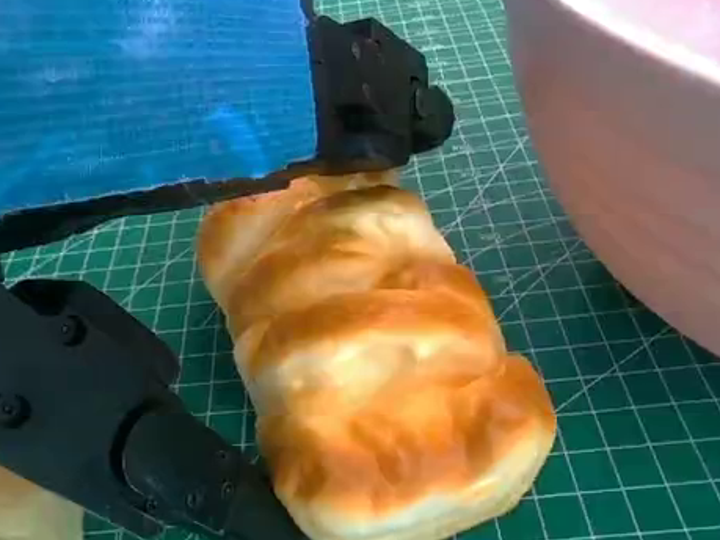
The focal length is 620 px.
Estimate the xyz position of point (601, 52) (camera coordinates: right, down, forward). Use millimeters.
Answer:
(35, -32, 92)

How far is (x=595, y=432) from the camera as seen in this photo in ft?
0.495

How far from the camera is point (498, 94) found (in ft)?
0.819

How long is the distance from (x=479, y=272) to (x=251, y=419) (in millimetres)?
80

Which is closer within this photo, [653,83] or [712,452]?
[653,83]

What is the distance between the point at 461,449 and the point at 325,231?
0.048 metres

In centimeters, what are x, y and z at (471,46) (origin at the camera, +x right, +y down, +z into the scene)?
(4.9, -9.9, 27.7)

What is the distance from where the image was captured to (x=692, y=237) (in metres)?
0.100

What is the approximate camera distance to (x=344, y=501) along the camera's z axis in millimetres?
103

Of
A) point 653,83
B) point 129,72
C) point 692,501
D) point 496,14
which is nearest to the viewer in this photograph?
point 129,72

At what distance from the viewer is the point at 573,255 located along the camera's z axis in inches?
7.48

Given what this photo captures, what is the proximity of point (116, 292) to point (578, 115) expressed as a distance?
0.147 metres

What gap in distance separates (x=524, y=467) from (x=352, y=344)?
0.038 meters

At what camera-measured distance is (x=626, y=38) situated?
8.7 cm

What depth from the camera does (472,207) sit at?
207mm

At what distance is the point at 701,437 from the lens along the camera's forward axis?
5.84 inches

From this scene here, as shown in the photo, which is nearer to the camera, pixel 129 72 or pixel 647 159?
pixel 129 72

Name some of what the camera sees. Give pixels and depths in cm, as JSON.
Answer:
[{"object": "bread", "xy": [374, 361], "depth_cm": 10.8}]
